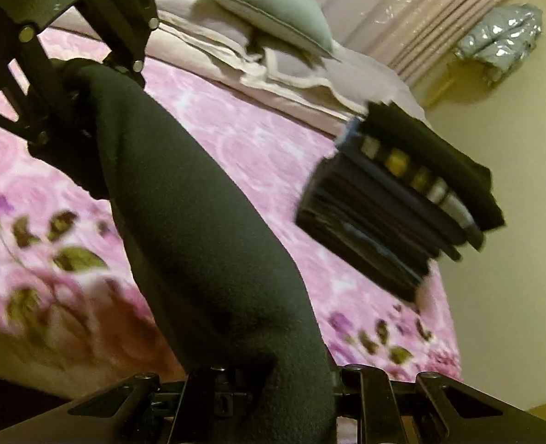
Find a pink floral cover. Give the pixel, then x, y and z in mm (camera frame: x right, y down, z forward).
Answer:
[251,136], at (-53, -212, 827)

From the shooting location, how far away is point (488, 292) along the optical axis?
5.108ft

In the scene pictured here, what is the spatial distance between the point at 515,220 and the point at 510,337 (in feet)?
2.152

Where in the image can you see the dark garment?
[196,228]

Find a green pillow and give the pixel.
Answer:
(274, 2)

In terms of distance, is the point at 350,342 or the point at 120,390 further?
the point at 350,342

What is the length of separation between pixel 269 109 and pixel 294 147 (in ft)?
0.493

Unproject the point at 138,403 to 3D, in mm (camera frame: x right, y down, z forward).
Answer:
(-33, 42, 69)

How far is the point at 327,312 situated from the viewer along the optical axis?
0.626m

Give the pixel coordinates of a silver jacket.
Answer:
[504,34]

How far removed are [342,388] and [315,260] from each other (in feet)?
1.982

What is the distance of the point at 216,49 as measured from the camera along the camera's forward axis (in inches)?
33.90

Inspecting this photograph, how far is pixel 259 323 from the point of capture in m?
0.102

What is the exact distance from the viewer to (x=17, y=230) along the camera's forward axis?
0.406 m

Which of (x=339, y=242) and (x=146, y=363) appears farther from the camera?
(x=339, y=242)

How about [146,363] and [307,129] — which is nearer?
[146,363]

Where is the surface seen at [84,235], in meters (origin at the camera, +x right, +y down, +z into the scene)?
(-0.283, 0.011, 0.461)

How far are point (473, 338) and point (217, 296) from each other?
186.2 cm

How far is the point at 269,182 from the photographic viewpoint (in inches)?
29.78

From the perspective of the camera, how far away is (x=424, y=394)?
73 millimetres

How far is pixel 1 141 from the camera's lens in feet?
1.502
